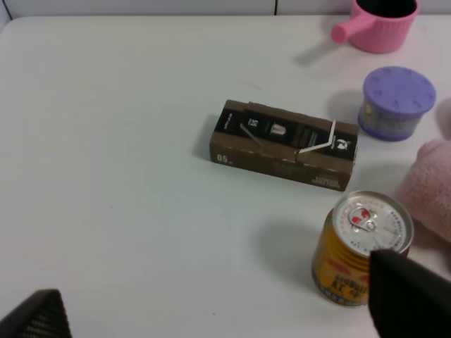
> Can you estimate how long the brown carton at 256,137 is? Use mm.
About 153 mm.
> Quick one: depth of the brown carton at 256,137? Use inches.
About 18.5 in.
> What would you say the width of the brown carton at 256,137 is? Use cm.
About 7.6 cm.
